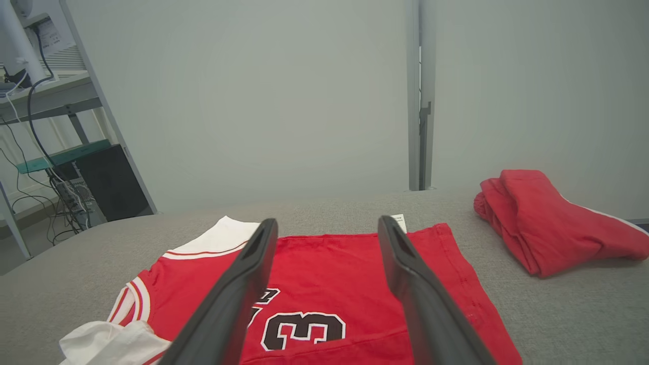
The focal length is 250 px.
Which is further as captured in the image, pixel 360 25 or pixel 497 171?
pixel 497 171

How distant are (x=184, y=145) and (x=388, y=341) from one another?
0.880 m

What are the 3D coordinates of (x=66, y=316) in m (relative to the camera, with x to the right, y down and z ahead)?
(-0.340, 0.149, 0.313)

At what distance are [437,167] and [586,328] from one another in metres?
0.619

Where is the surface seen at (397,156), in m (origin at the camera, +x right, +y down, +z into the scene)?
(0.226, -0.144, 0.768)

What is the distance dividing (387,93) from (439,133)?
0.194 metres

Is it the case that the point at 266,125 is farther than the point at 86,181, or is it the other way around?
the point at 86,181

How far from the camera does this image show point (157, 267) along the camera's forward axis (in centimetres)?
35.7

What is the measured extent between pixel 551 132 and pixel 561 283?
641 mm

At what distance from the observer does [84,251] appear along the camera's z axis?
48.1 centimetres

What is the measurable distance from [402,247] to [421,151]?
0.741 m

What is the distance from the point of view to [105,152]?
1.413 m

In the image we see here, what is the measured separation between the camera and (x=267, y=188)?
87.3cm

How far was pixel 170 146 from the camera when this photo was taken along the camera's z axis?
84.9cm

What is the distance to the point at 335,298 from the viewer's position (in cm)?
26.7

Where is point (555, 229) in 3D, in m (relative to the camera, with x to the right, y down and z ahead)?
(0.246, 0.028, 0.258)

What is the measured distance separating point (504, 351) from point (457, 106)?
2.180 ft

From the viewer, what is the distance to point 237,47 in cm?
69.1

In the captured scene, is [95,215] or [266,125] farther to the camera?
[95,215]

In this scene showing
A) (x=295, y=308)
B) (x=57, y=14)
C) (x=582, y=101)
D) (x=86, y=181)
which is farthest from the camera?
(x=86, y=181)

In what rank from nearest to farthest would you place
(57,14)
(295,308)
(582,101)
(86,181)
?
1. (295,308)
2. (582,101)
3. (57,14)
4. (86,181)

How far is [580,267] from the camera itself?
26.3 cm

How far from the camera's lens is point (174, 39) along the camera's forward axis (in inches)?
27.48
